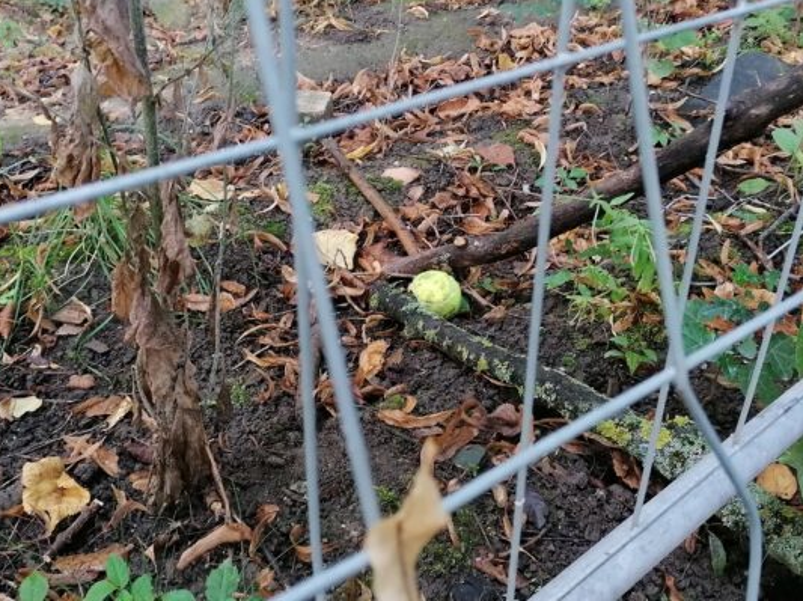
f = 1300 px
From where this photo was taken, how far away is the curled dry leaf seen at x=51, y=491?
1.581 m

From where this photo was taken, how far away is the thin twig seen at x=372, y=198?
2.168 m

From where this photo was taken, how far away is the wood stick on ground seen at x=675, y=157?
1.933 m

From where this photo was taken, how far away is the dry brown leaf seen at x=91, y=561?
1.524 m

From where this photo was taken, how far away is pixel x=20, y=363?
1.806 m

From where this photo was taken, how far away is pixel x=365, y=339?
1.866 m

